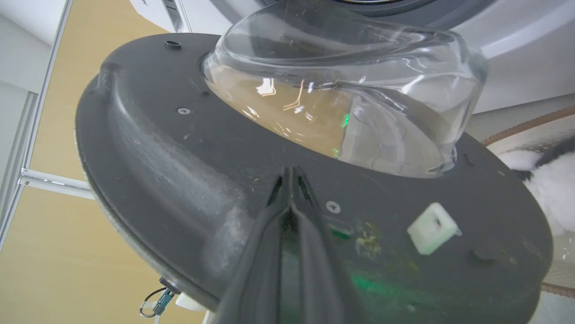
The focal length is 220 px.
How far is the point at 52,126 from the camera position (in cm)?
93.7

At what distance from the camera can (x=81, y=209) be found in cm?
102.0

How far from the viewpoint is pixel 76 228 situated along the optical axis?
39.40 inches

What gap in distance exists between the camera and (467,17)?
0.857ft

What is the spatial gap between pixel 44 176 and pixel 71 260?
0.414m

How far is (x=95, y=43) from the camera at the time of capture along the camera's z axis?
36.63 inches

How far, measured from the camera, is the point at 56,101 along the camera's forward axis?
91.9cm

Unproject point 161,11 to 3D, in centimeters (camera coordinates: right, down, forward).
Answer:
(-24.5, -28.7, 42.1)

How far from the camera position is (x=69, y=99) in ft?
3.161

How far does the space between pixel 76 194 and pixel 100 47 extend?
69.5 cm

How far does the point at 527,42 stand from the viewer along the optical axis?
24.1 centimetres

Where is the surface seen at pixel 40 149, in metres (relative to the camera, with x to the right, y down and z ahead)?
(-1.107, -0.042, 0.939)

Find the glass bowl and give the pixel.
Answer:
(341, 98)

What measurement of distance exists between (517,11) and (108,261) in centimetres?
148.6
